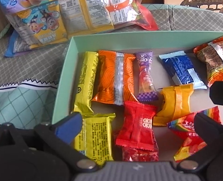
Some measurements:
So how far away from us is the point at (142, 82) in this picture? 279 millimeters
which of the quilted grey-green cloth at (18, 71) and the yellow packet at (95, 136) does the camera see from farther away the quilted grey-green cloth
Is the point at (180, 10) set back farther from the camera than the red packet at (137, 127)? yes
